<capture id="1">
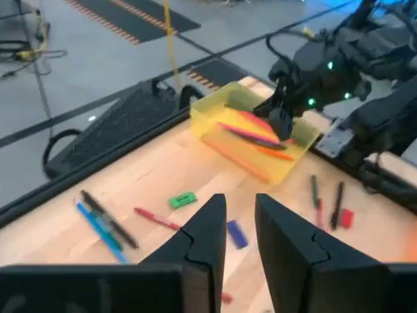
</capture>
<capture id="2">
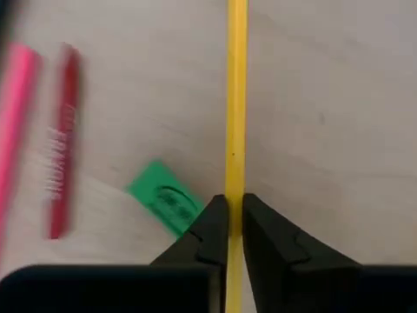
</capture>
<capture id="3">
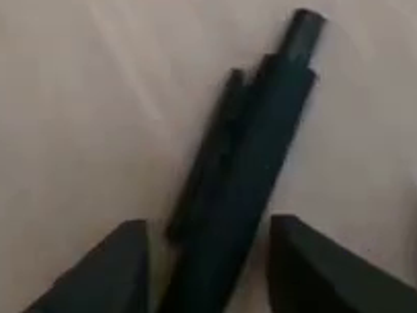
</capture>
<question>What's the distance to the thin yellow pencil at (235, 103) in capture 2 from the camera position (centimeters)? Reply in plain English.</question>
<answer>I'd say 13 centimetres.</answer>
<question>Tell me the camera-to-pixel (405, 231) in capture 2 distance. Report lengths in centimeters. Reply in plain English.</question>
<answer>That's 13 centimetres.</answer>
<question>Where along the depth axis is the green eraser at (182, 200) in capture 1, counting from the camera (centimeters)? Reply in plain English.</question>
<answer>The green eraser at (182, 200) in capture 1 sits about 51 centimetres away.</answer>
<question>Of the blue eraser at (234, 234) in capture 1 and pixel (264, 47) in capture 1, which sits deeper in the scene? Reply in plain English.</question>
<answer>Pixel (264, 47) in capture 1 is further.</answer>
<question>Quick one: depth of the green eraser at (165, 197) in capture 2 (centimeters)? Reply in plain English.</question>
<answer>Its depth is about 13 centimetres.</answer>
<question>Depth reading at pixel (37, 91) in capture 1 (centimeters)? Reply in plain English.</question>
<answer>About 197 centimetres from the camera.</answer>
